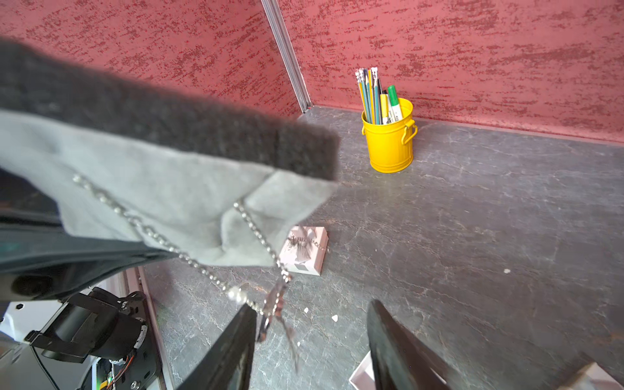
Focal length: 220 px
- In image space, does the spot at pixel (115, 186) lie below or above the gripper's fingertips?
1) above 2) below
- 1)
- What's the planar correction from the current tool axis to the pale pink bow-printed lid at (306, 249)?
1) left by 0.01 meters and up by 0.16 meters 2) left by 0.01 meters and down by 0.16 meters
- 2)
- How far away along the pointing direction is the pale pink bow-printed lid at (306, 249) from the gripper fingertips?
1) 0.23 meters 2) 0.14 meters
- 1)
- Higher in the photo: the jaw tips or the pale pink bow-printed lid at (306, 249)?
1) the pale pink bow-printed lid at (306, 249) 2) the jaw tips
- 1)
